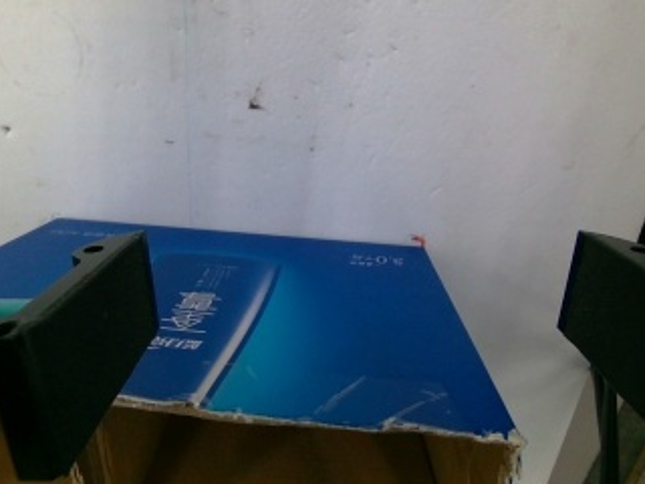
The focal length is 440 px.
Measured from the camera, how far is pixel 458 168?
274 millimetres

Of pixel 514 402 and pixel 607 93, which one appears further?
pixel 514 402

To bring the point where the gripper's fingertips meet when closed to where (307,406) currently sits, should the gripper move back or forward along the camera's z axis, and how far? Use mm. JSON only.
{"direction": "forward", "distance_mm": 30}

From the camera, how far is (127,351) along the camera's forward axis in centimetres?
8.8

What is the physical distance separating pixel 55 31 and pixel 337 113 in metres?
0.167

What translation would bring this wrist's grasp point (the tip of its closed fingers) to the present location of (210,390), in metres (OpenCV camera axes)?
(-0.046, 0.042, 0.033)

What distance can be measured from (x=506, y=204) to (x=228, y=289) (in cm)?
18.5

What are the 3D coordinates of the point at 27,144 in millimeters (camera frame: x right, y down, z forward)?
(-183, -61, 268)

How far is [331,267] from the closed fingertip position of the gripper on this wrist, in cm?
13.4

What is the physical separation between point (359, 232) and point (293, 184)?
0.054m

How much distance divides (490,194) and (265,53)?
16.3 cm

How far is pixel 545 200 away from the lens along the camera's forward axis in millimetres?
282

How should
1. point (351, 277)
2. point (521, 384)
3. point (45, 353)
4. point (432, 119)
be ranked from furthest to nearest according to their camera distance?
point (521, 384)
point (432, 119)
point (351, 277)
point (45, 353)

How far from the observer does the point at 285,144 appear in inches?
10.57

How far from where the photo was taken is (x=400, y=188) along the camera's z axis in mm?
278

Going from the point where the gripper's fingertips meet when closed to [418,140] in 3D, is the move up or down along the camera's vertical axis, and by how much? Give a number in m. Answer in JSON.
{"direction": "up", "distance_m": 0.070}

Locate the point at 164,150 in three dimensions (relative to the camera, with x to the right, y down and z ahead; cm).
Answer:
(-9.8, -5.7, 26.9)

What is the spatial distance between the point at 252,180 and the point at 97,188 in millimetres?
100

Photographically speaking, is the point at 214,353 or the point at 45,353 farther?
the point at 214,353

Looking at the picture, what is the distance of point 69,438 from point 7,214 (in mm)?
278

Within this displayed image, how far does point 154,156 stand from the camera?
0.271 meters

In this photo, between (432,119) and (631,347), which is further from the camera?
(432,119)

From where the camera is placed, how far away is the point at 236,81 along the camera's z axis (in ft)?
0.838

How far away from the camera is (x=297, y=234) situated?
0.949 ft

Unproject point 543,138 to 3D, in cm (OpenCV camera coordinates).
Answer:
(13.5, -6.3, 26.7)

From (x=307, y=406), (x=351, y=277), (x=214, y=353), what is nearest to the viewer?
(x=307, y=406)

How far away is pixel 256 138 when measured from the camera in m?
0.267
